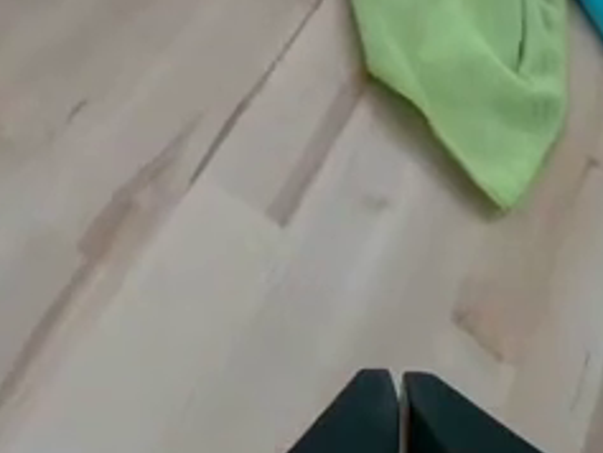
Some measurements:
1. How far off is the surface at (113, 34) from whoever took this picture?
36.5 centimeters
2. Is the camera more than 60 centimeters away from the surface at (319, 197)?
No
3. What depth does the camera see the surface at (319, 271) at?
36.0 centimeters
